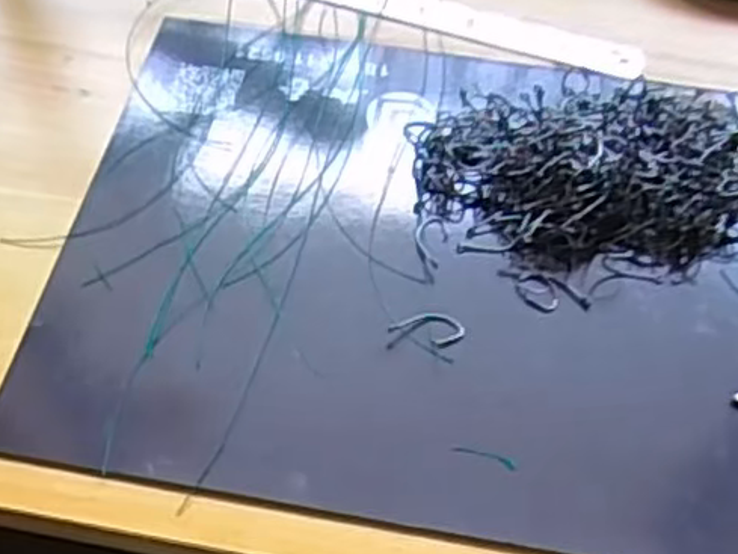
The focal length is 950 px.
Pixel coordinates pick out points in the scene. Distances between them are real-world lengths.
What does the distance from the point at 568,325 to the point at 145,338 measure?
0.458 ft

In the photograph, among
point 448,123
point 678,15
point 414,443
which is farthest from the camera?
point 678,15

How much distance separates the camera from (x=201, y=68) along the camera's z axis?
0.38 metres

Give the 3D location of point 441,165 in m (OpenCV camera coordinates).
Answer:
(0.027, -0.041, 0.352)

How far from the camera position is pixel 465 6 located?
414mm

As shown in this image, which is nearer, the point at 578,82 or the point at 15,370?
the point at 15,370

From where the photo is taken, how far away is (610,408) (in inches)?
11.86

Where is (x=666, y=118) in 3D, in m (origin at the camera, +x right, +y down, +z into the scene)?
(0.109, -0.058, 0.351)

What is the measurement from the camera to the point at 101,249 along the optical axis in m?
0.33

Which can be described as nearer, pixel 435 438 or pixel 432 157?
pixel 435 438

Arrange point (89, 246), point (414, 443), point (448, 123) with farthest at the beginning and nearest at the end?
point (448, 123), point (89, 246), point (414, 443)

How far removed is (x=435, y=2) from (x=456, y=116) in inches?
2.98

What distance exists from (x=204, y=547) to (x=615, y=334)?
147mm

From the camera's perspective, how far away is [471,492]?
284 mm

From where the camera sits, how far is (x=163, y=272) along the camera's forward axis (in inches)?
12.87

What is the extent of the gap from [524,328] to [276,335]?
3.22 inches

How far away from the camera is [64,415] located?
0.29 meters

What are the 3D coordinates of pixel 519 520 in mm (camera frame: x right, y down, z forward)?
(44, 71, 280)

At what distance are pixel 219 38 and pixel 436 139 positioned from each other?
0.11 metres

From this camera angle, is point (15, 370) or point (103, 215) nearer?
point (15, 370)

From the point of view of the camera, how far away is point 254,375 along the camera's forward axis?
304mm

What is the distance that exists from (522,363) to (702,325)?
0.06 m

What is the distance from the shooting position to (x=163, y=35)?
0.39 metres
